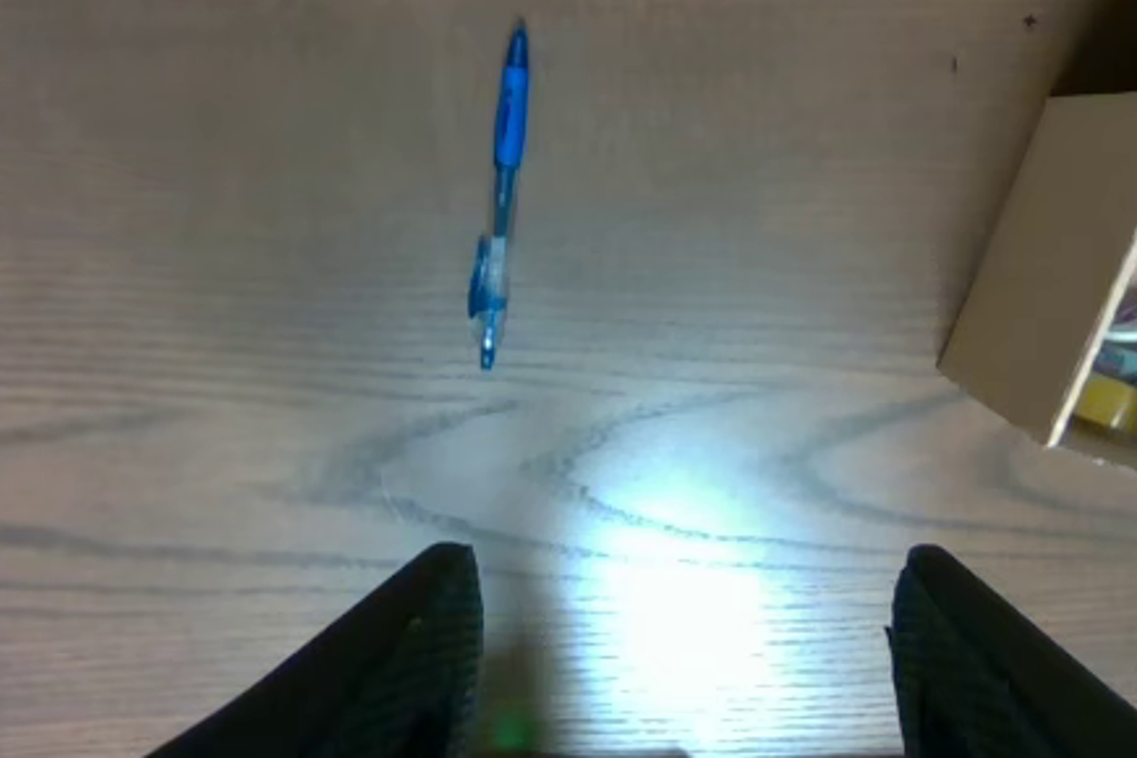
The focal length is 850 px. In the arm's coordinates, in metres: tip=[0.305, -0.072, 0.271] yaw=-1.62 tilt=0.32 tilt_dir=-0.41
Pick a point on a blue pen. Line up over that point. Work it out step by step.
Blue pen: pixel (492, 278)
Where the gripper would land: (603, 262)
Gap right in the image ~ -0.048 m
Gap up in the image ~ -0.006 m
Image right, in the arm's axes = (cos(yaw), sin(yaw)) = (cos(-1.62), sin(-1.62)) = (-0.049, -0.999)
Image up, in the arm's axes = (-sin(yaw), cos(yaw)) = (0.999, -0.049)
Move = gap right * image right + gap up * image up = -0.048 * (-0.049, -0.999) + (-0.006) * (0.999, -0.049) = (-0.004, 0.048) m
Target = tip + move = (0.305, -0.072) + (-0.004, 0.048) = (0.301, -0.024) m
Distance to move = sqrt((-0.004)**2 + 0.048**2) = 0.048 m
Lined up to begin with (within 0.02 m)? 0.048 >= 0.02, so no
